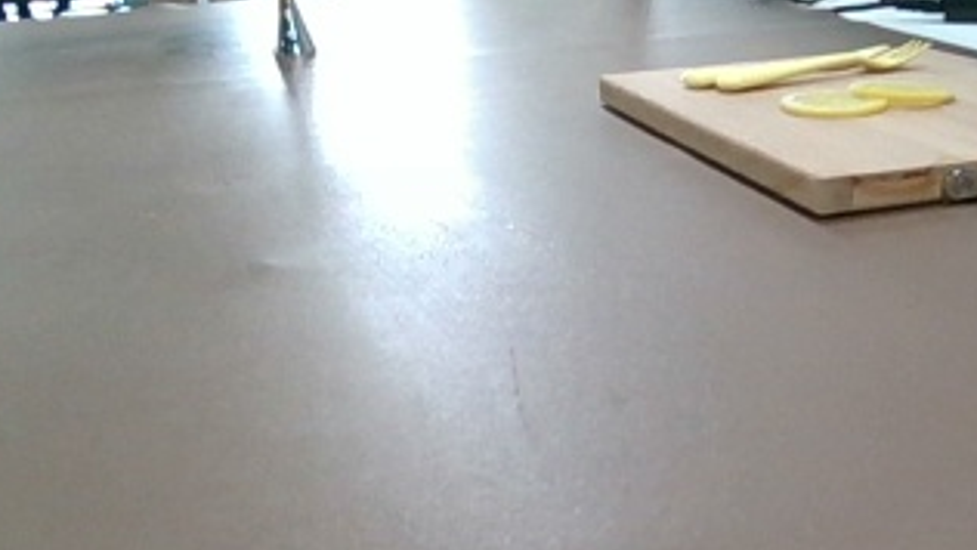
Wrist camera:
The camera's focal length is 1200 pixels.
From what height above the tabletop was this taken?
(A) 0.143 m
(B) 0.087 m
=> A
